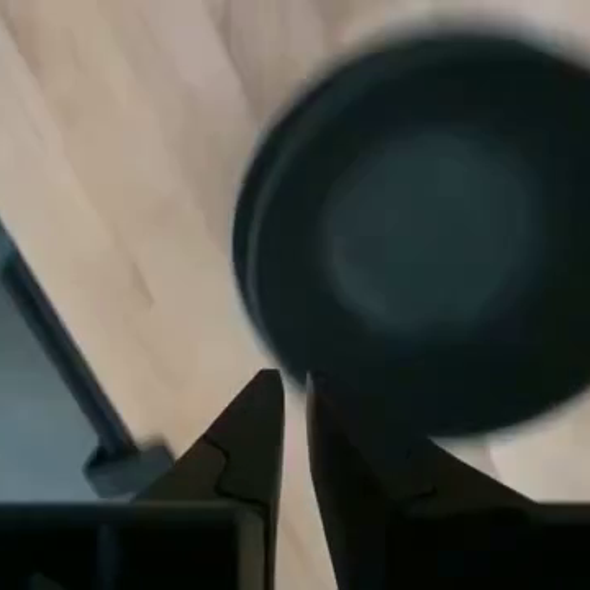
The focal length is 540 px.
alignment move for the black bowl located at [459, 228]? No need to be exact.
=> 8 cm to the right, then 0 cm up.
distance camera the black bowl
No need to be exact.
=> ~24 cm.
